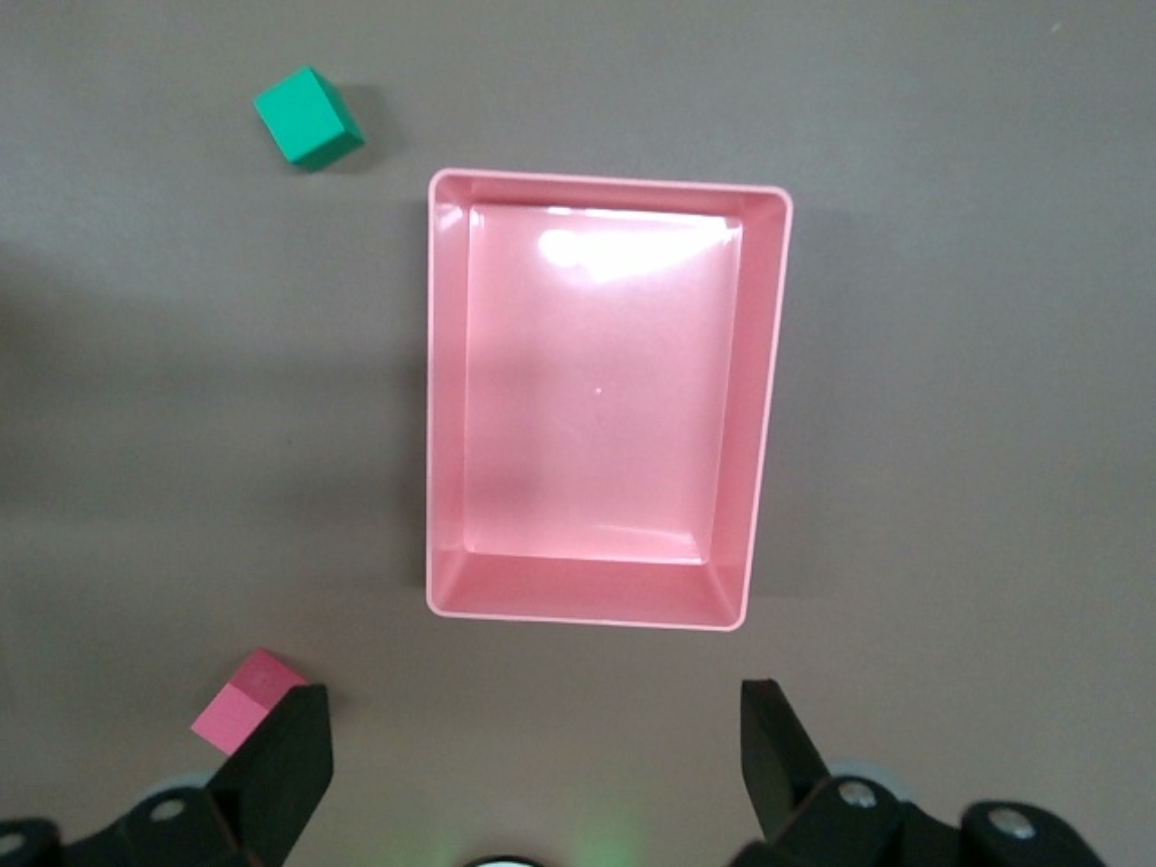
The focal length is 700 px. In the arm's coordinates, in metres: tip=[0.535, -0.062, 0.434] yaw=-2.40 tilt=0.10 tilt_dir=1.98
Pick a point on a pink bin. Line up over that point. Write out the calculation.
Pink bin: at (605, 400)
Where the gripper would land: (581, 397)
Gap right in the image ≈ 0.020 m
Gap up in the image ≈ -0.002 m
Image right, in the arm's axes = (cos(yaw), sin(yaw)) = (cos(-2.40), sin(-2.40)) = (-0.737, -0.675)
Image up, in the arm's axes = (-sin(yaw), cos(yaw)) = (0.675, -0.737)
Move = gap right × image right + gap up × image up = 0.020 × (-0.737, -0.675) + (-0.002) × (0.675, -0.737) = (-0.016, -0.012) m
Target = tip + move = (0.535, -0.062) + (-0.016, -0.012) = (0.519, -0.074) m
Distance to move = √((-0.016)² + (-0.012)²) = 0.02000 m
Lined up to begin with (within 0.02 m)? 0.02000 ≥ 0.02, so no
